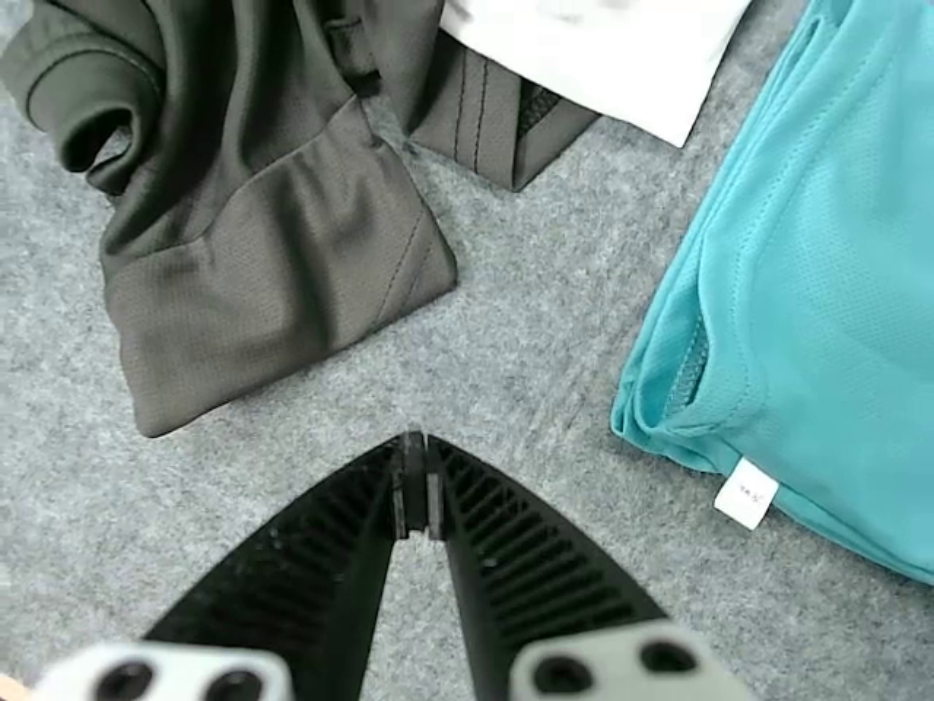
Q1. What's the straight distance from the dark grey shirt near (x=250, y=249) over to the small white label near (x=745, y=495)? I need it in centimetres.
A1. 15.5

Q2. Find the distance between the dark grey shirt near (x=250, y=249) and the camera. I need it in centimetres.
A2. 18.0

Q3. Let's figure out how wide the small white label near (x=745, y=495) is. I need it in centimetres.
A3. 1.3

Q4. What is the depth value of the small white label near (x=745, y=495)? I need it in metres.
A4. 0.190

